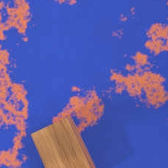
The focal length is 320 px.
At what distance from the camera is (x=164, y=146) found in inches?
8.79

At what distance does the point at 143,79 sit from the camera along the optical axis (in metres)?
0.23

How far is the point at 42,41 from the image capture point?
239 millimetres

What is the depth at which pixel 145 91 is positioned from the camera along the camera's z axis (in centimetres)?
22.9

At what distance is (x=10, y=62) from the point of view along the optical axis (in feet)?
0.79
